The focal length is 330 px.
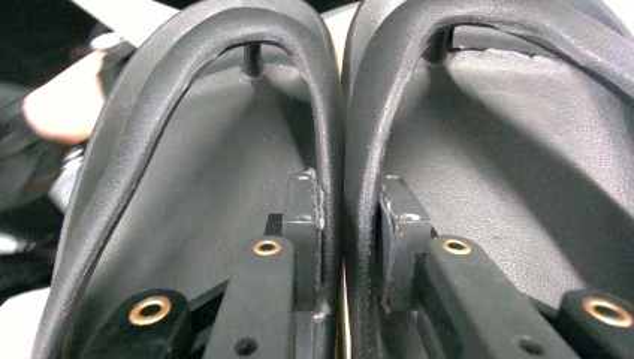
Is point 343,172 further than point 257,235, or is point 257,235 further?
point 257,235

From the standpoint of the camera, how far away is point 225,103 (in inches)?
6.98

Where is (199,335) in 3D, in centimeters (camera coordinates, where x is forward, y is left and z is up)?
(6.3, 2.3, -3.1)

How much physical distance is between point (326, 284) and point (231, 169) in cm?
9.7

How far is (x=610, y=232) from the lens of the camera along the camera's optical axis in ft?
0.433

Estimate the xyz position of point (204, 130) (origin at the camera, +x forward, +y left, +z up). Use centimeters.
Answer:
(17.3, 6.0, 2.6)

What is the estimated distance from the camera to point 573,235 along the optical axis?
13.3cm

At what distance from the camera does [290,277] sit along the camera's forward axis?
6.3 centimetres

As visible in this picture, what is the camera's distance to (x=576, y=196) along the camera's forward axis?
0.142 m

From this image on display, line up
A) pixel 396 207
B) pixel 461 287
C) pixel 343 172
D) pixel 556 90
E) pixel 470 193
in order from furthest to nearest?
pixel 556 90, pixel 470 193, pixel 343 172, pixel 396 207, pixel 461 287

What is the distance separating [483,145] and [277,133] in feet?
0.342

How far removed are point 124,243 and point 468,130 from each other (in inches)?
6.91

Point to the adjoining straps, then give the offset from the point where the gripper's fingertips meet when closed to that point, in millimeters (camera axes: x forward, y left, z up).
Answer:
(338, 111), offset (3, 1, 31)

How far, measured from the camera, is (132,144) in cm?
10.7

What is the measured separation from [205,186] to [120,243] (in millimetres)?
46

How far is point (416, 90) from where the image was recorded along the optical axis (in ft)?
0.558

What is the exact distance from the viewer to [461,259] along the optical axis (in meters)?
0.068

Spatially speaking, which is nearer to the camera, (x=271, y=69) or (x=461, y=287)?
(x=461, y=287)
